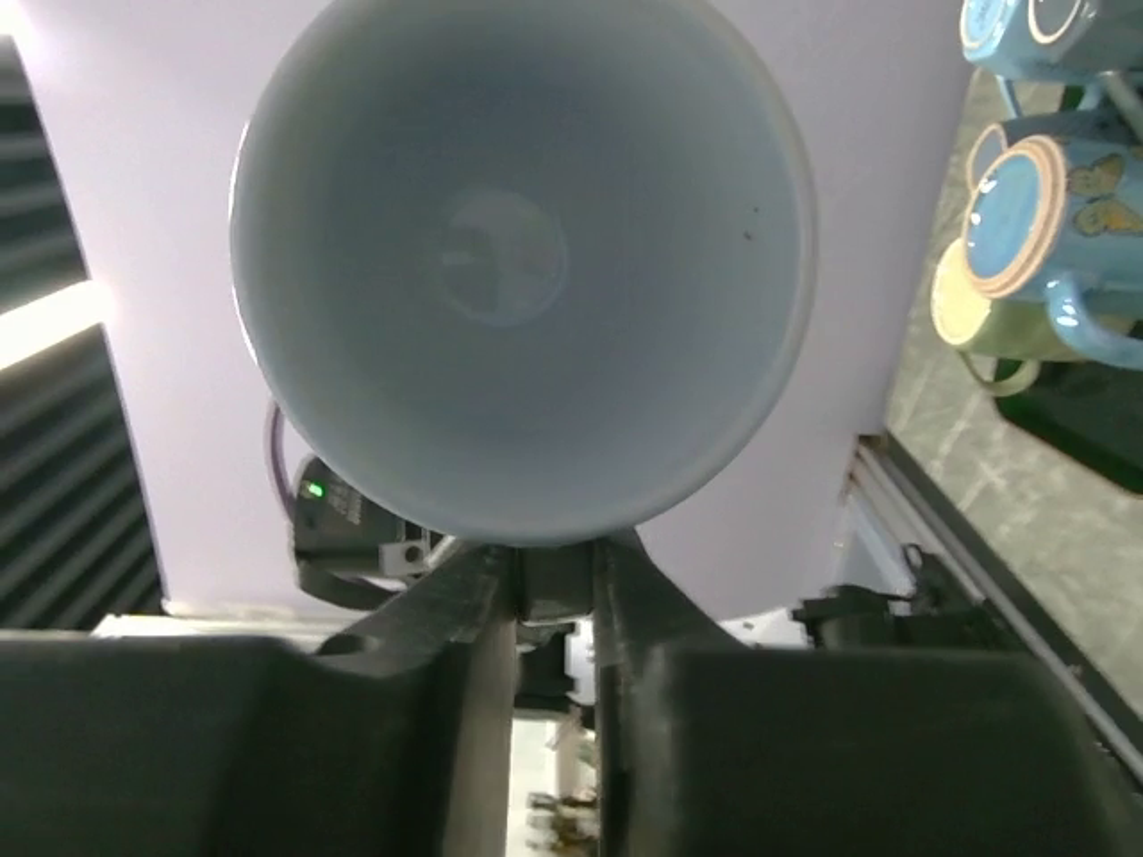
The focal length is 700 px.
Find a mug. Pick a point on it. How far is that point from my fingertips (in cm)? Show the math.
Where the fingertips would meet: pixel (559, 511), depth ≈ 14.9 cm
Mug: pixel (1054, 222), depth ≈ 33.5 cm
Forward = object depth - fingertip depth = 33.5 - 14.9 = 18.6 cm
Right of the fingertips ≈ 23.2 cm
Down from the fingertips ≈ -11.6 cm
Distance = √(forward² + right² + down²) = √(18.6² + 23.2² + (-11.6)²) = 31.9 cm
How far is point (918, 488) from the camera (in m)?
0.689
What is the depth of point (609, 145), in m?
0.125
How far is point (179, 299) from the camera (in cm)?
74.9
